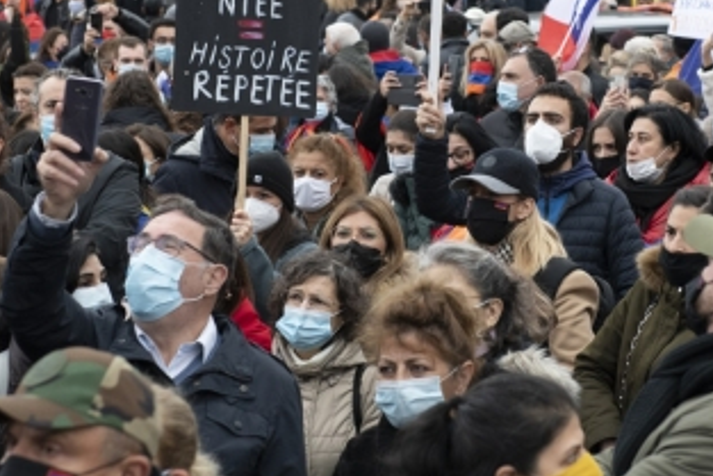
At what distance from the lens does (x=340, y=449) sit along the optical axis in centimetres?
573

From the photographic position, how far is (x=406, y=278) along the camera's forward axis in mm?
6069

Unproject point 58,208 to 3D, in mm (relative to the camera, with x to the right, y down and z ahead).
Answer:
(-695, -69, 5111)

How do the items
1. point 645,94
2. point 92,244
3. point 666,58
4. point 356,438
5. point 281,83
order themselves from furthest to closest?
1. point 666,58
2. point 645,94
3. point 281,83
4. point 92,244
5. point 356,438

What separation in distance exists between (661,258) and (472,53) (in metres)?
6.67

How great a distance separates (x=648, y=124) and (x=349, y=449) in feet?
12.5

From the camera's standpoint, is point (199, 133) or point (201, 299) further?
point (199, 133)

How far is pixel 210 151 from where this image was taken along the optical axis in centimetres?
884

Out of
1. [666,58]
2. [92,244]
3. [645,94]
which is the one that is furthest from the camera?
[666,58]

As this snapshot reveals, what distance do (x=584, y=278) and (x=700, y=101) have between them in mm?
5988

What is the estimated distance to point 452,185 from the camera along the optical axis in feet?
26.1

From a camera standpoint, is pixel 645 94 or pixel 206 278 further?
pixel 645 94

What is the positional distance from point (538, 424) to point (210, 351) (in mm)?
1524

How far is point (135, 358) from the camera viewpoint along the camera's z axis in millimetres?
5365

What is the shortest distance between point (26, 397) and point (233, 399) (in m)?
1.63

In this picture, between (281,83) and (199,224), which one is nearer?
(199,224)

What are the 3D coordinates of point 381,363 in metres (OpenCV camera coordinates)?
(0.06, 0.30, 5.21)

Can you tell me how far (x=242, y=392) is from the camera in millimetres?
5266

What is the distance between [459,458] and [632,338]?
224 cm

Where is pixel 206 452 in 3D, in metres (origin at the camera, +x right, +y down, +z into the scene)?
(-0.35, 0.50, 5.15)

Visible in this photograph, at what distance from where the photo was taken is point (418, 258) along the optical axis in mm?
6785

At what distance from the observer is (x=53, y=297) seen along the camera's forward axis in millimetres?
5233

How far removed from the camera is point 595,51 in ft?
58.9
